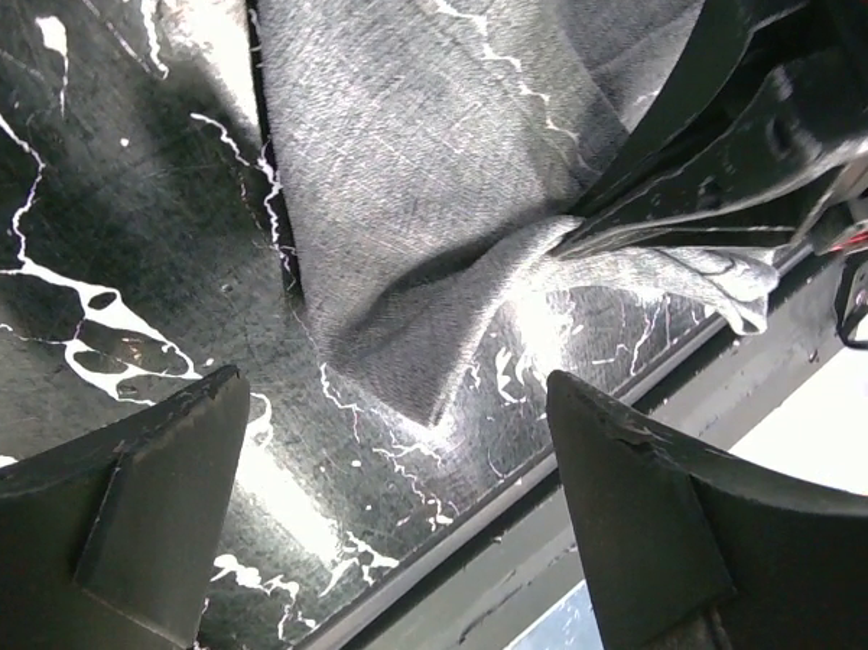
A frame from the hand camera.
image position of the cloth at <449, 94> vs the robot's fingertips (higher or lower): higher
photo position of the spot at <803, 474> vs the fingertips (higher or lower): lower
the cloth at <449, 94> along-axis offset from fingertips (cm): 7.7
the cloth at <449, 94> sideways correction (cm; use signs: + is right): 1.4
